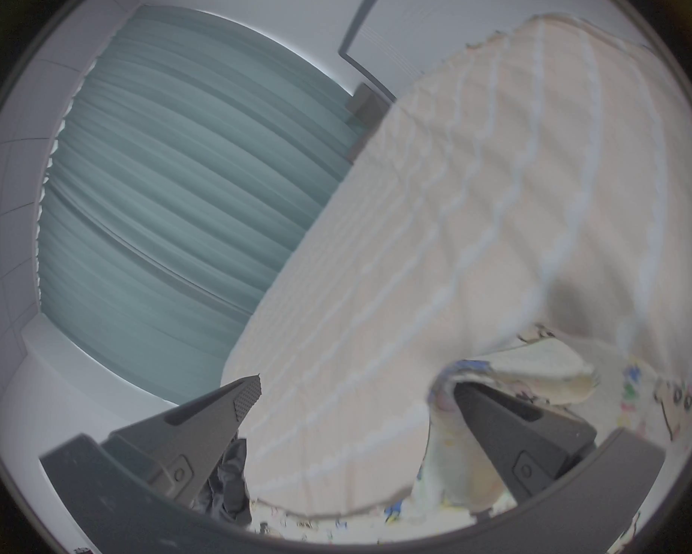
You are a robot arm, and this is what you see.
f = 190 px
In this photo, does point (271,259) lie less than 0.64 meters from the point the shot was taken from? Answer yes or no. No
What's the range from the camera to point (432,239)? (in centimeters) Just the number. 24.3
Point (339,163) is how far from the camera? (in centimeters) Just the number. 122.2
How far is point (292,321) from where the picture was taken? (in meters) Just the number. 0.518
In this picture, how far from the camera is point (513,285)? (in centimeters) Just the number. 13.1
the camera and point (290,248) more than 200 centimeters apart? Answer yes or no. No
